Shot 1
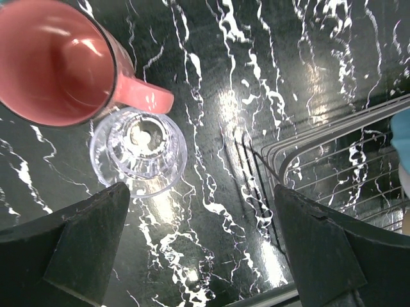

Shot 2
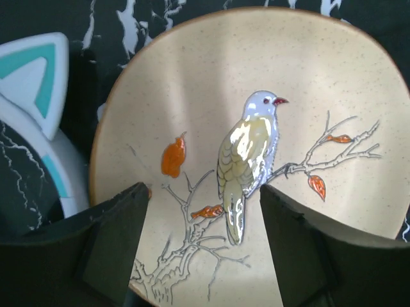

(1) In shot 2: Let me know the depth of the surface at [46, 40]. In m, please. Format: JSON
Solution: {"value_m": 0.117}
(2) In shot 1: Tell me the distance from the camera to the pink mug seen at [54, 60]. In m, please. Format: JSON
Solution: {"value_m": 0.252}
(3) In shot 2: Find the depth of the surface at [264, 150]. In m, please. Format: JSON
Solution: {"value_m": 0.160}
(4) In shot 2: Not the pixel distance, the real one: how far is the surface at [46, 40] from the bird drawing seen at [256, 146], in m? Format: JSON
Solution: {"value_m": 0.126}
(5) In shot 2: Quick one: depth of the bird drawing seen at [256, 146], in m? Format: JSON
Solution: {"value_m": 0.159}
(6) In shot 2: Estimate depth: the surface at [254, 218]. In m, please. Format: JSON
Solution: {"value_m": 0.171}
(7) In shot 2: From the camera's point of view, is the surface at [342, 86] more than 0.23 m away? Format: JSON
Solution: {"value": false}
